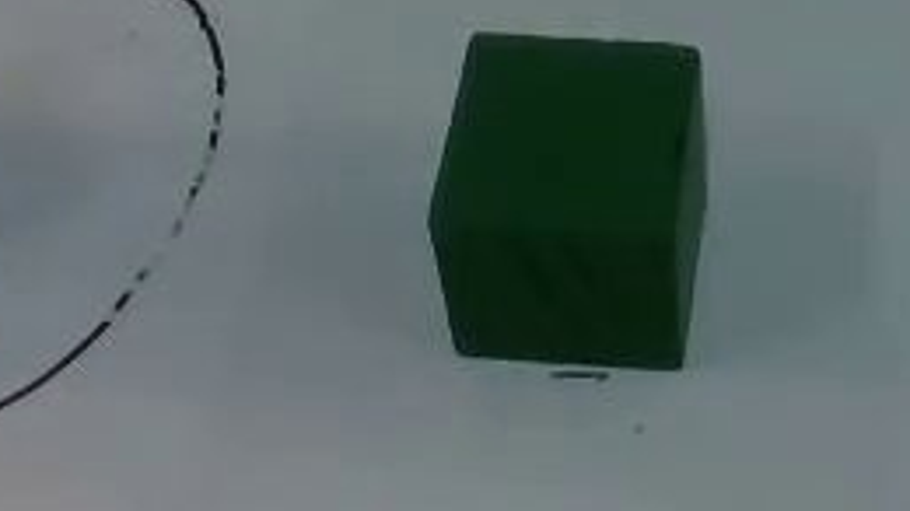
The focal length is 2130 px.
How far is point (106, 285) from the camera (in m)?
0.468
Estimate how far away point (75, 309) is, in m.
0.464
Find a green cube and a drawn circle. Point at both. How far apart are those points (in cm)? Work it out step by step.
Green cube: at (572, 176), depth: about 41.5 cm
Drawn circle: at (26, 208), depth: about 48.3 cm
Difference across the image: about 12.8 cm
Depth difference = 48.3 - 41.5 = 6.8 cm
Straight-line distance = sqrt(difference across the image^2 + depth difference^2) = sqrt(12.8^2 + 6.8^2) = 14.5 cm
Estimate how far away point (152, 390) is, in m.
0.449
